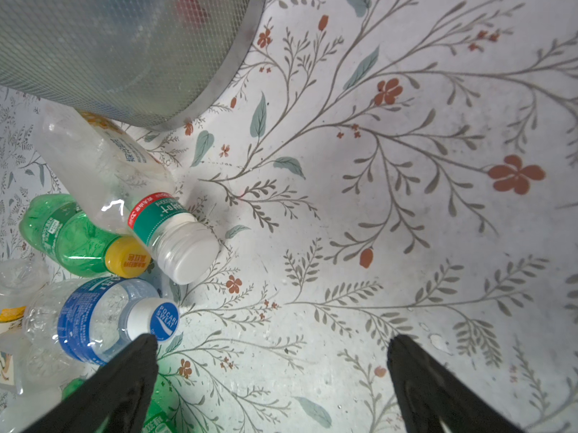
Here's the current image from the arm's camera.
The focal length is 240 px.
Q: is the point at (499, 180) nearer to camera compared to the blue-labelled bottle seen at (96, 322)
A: Yes
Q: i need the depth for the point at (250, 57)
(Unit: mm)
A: 192
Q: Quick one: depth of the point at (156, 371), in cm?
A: 9.6
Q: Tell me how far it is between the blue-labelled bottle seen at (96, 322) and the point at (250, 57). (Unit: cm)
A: 22.3
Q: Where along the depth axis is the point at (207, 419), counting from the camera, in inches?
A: 7.7
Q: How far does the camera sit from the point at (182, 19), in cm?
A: 14.7
